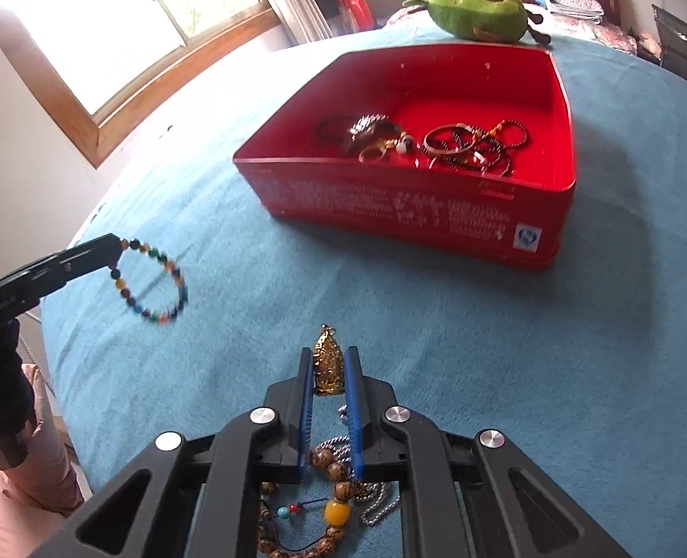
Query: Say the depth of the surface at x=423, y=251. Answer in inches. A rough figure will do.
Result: I'd say 8 in.
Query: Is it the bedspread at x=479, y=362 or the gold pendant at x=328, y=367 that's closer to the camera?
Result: The gold pendant is nearer the lens.
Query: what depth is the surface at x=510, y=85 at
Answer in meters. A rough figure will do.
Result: 0.25 m, roughly.
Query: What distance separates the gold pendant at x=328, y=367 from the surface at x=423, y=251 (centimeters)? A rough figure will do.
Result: I'd say 12 cm.
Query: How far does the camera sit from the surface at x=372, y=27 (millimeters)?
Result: About 1753 mm from the camera.
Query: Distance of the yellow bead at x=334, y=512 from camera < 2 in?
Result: No.
